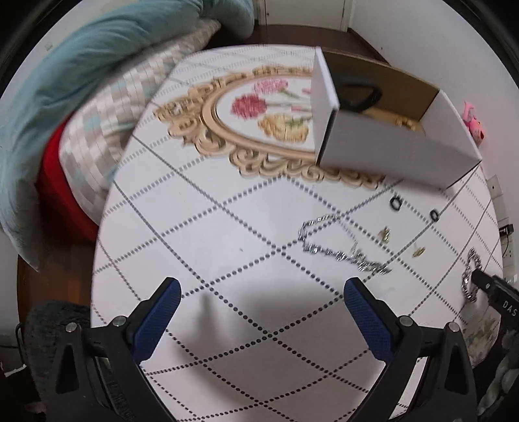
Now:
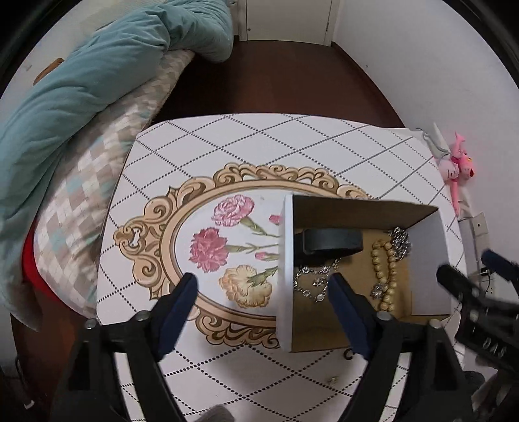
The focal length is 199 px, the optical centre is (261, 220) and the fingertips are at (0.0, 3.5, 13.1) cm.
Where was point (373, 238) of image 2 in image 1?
[394, 118]
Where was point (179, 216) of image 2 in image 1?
[222, 91]
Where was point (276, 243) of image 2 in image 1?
[309, 102]
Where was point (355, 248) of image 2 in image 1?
[381, 92]
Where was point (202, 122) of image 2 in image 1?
[240, 48]
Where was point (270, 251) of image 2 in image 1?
[304, 106]
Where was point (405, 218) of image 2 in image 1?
[417, 105]
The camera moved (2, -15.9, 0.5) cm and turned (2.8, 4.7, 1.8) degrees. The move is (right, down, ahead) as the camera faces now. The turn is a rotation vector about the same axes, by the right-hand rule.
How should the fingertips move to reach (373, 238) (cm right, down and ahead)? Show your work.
In image 1: (394, 118)
Lens distortion: too large to triangulate
Estimated depth ≈ 21.5 cm
Right of the camera ≈ 13.6 cm
Down from the camera ≈ 2.1 cm
From the fingertips = (right, down, depth) - fingertips = (13.6, 2.1, 21.5) - (0.0, 3.5, 13.1) = (13.6, -1.4, 8.4) cm
Is that point where the fingertips would close? no
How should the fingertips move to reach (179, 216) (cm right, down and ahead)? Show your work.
In image 1: (222, 91)
Lens distortion: too large to triangulate
Estimated depth ≈ 22.4 cm
Right of the camera ≈ -9.9 cm
Down from the camera ≈ -0.5 cm
From the fingertips = (right, down, depth) - fingertips = (-9.9, -0.5, 22.4) - (0.0, 3.5, 13.1) = (-9.9, -4.0, 9.3) cm
Is that point where the fingertips would close? no
